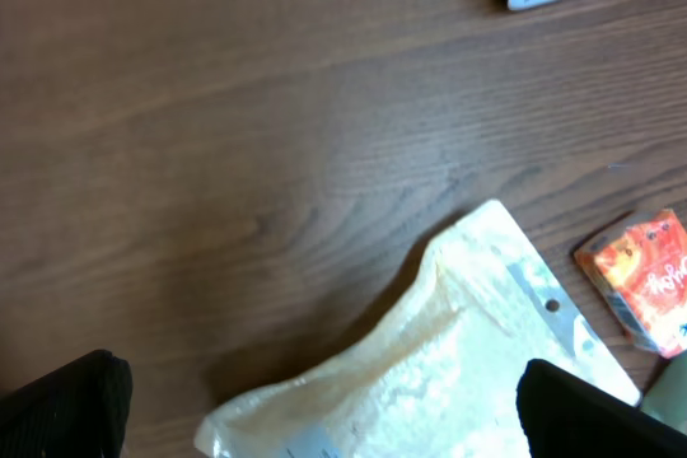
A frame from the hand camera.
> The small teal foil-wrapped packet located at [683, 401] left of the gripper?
No.
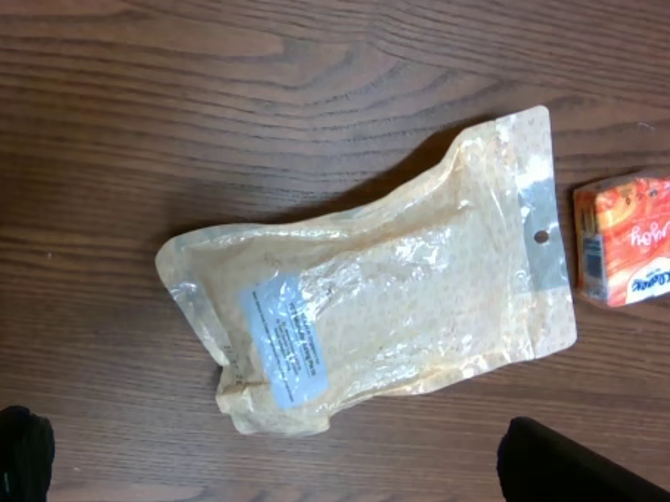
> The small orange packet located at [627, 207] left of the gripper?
No.
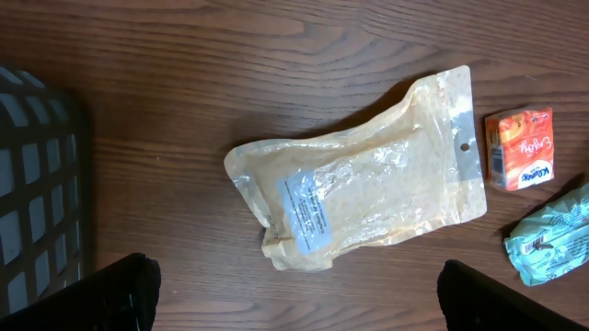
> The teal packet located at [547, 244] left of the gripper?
No.
